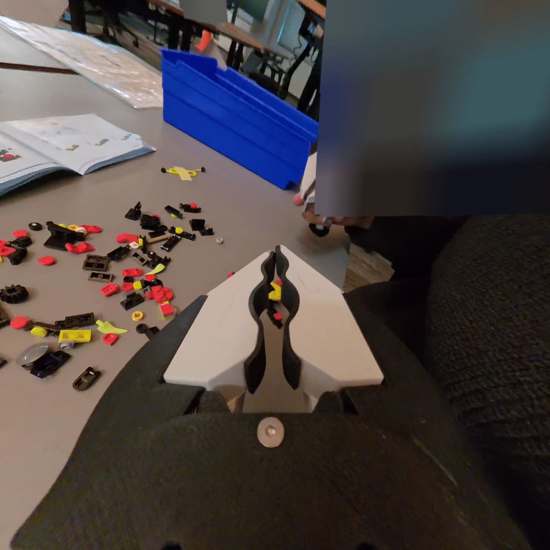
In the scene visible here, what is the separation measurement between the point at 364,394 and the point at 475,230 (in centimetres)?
21.5

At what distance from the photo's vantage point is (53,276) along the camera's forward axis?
0.182 m

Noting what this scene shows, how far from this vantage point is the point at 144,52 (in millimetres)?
2985

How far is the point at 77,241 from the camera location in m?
0.209

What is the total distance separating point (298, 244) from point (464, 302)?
230 millimetres

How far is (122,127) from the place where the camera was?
1.198 ft

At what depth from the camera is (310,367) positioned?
0.068m

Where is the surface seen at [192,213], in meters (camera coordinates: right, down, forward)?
(-0.109, -0.081, 0.303)

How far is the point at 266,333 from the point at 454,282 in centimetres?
17.4

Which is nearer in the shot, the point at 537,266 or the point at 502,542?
the point at 502,542

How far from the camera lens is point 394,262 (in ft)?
1.315

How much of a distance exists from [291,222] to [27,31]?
614 millimetres

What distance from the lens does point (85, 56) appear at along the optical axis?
47.3 centimetres

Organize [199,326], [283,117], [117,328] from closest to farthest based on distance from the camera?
[199,326] < [117,328] < [283,117]

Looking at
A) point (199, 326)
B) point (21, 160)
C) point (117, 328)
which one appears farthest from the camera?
point (21, 160)

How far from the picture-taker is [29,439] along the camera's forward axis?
12.4 cm

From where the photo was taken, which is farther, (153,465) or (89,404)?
(89,404)

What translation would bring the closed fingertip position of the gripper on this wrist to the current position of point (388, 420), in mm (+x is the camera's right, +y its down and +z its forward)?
(28, 50, -97)

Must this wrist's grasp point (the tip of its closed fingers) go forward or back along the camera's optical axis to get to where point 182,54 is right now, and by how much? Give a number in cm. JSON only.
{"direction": "forward", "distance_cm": 26.0}

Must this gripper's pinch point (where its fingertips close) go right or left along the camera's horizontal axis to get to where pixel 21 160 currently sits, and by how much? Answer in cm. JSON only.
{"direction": "left", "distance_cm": 23.7}

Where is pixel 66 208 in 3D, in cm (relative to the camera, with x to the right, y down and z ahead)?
(-20.5, -6.5, 22.6)

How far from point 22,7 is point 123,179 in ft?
8.489

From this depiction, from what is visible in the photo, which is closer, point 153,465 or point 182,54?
point 153,465

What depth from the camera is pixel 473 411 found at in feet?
0.465

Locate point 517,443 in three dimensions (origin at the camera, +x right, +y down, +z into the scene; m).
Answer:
(0.122, 0.085, 0.117)

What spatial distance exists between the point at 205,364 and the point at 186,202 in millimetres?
292

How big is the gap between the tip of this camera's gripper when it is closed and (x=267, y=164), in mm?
351
